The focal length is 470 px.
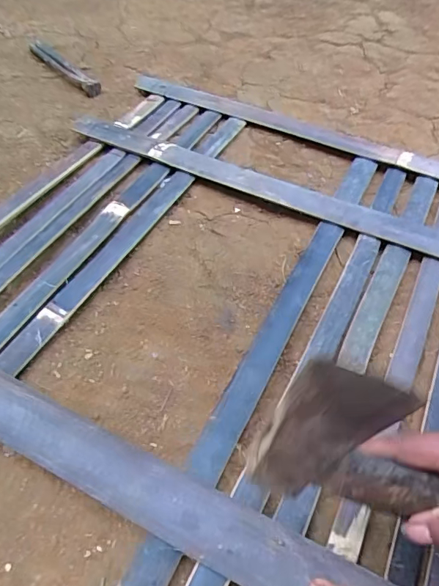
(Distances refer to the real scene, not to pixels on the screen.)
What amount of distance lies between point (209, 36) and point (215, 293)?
678mm

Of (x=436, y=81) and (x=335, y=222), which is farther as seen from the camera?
(x=436, y=81)

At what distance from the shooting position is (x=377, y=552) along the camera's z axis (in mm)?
378

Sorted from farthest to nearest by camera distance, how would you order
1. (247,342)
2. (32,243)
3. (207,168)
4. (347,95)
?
(347,95)
(207,168)
(32,243)
(247,342)

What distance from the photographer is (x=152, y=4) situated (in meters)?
1.015

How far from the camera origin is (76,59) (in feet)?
2.901

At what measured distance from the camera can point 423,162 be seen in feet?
2.199

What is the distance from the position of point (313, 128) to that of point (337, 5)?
50.8cm

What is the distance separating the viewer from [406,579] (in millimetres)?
351

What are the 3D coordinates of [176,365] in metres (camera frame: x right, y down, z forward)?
(-0.044, 0.074, 0.481)

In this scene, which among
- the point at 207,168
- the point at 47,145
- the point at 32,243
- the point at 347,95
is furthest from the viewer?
the point at 347,95

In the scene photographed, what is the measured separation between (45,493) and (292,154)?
22.01 inches

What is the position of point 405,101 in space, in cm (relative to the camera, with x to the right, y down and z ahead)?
(32.7, -33.5, 81.5)

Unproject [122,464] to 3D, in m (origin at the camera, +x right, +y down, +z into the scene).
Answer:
(-0.081, 0.142, 0.390)

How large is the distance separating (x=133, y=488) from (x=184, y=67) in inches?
29.53

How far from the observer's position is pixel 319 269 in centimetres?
54.8

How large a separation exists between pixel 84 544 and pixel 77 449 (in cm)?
7.3

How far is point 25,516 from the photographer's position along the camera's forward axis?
38.7 centimetres

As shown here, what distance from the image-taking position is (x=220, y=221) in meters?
0.616

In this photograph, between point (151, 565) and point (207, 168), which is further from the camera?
point (207, 168)

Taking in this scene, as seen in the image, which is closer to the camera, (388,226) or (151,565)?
(151,565)

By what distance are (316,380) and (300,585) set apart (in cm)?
18.5

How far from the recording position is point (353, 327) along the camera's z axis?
0.498 metres
